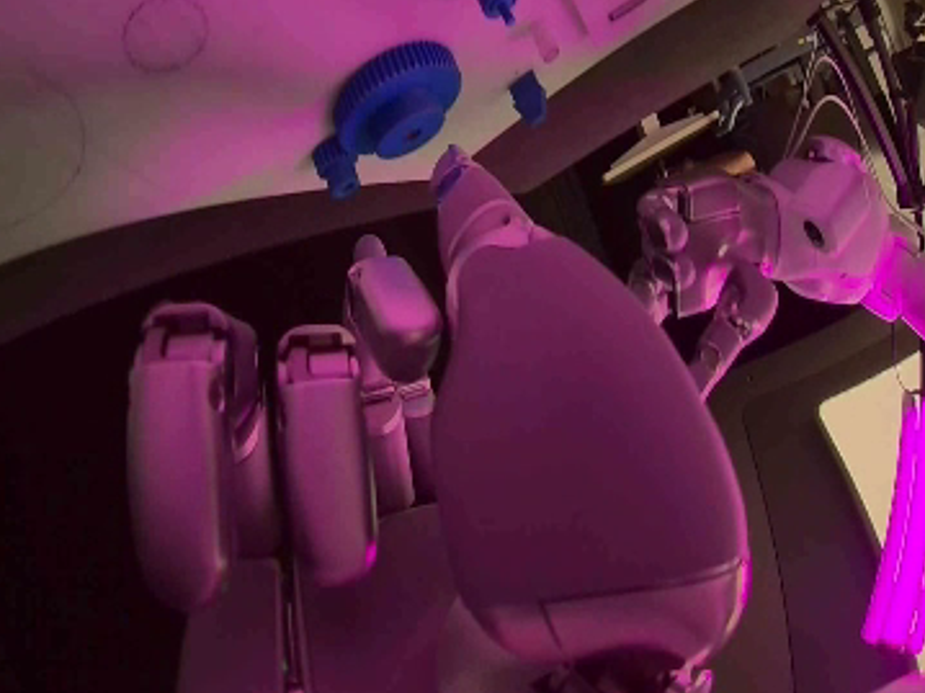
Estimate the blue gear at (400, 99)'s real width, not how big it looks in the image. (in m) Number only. 0.055
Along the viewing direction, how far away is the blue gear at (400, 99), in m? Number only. 0.132
